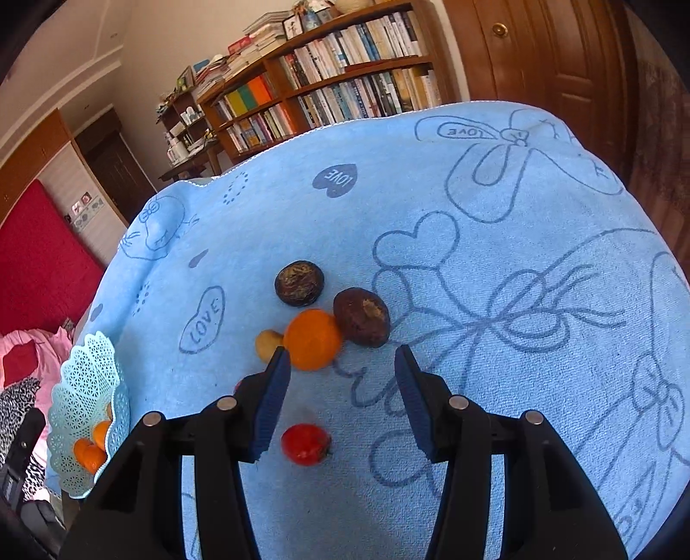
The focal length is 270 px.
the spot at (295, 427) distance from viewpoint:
13.6 cm.
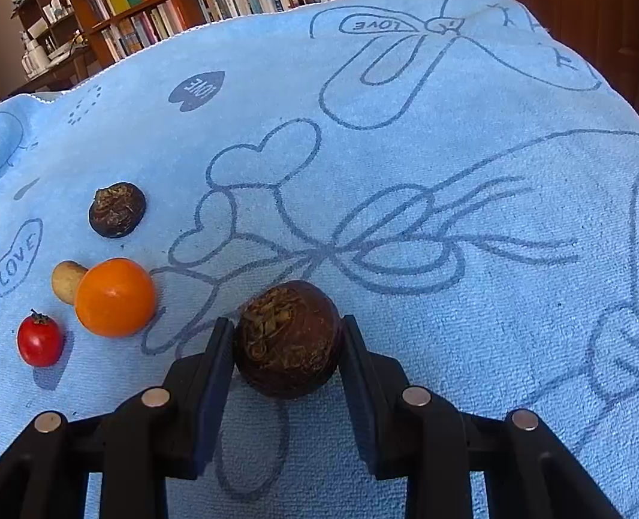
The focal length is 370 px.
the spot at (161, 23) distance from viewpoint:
129.2 cm.
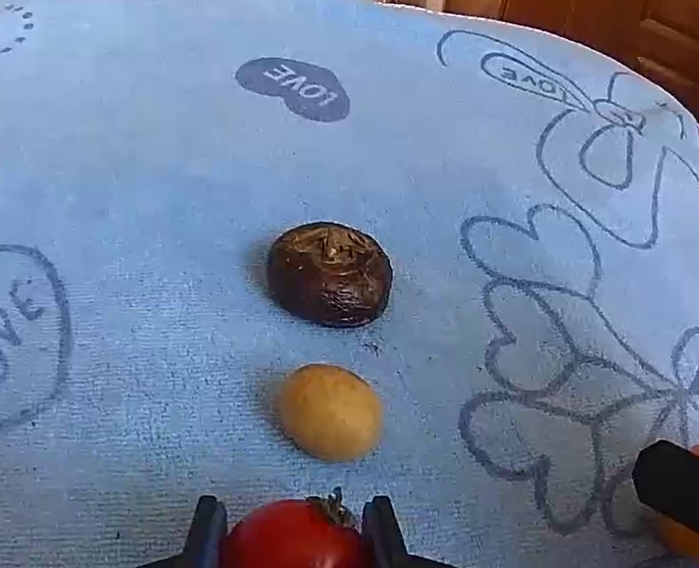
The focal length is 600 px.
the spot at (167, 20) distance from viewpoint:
36.9 cm.
